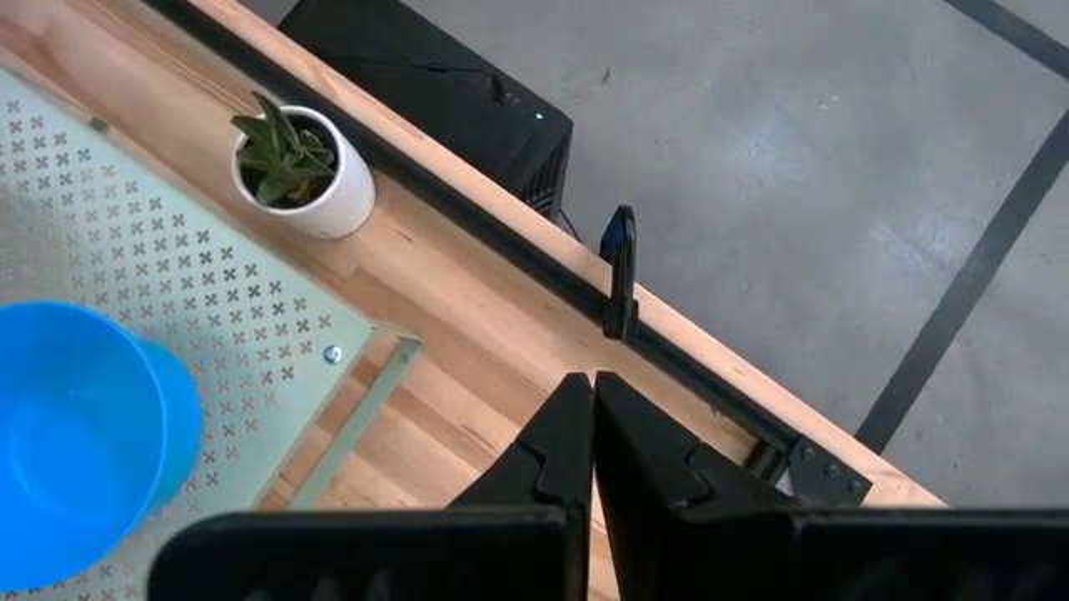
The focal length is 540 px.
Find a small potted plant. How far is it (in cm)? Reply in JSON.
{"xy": [298, 167], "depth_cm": 35.1}
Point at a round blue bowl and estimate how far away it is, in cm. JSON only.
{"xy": [97, 391], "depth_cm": 27.1}
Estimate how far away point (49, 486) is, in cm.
26.5
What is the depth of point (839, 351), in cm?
125.0
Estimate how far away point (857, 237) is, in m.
1.277
